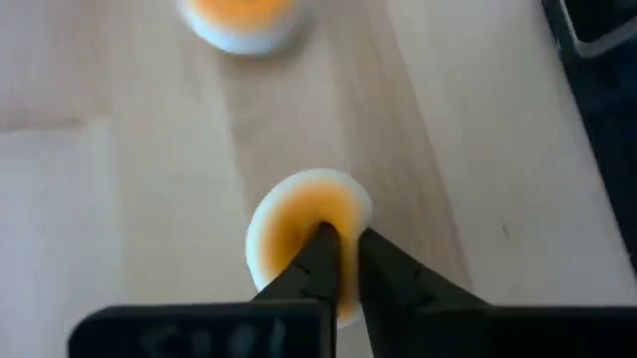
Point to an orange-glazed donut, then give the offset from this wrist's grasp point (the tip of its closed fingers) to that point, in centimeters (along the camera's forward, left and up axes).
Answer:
(300, 224), offset (-0.2, 1.7, 0.5)

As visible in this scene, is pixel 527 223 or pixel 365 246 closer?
pixel 365 246

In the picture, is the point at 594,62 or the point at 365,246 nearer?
the point at 365,246

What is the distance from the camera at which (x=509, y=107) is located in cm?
14.1

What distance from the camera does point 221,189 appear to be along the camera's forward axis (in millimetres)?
130

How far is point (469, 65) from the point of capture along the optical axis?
143 millimetres

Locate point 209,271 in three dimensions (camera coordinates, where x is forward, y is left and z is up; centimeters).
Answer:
(12.5, 4.3, -3.5)

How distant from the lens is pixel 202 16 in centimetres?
12.1

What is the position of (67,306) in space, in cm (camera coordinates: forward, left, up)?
(12.0, 9.6, -4.7)

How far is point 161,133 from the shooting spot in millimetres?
132

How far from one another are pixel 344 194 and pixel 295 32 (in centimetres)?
8.0

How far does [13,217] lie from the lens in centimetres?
12.4

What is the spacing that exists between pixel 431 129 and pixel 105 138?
0.136 metres

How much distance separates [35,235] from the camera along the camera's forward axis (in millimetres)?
124

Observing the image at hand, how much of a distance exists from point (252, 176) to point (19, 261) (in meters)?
0.093

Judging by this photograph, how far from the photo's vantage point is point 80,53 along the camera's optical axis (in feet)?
0.444

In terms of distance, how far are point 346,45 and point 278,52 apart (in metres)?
0.030
